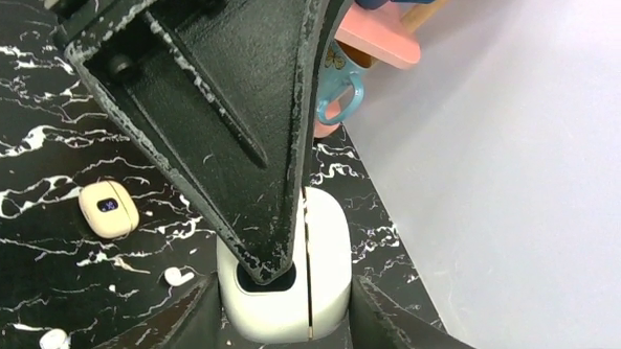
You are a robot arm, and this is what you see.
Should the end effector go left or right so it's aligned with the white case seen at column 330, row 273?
Right
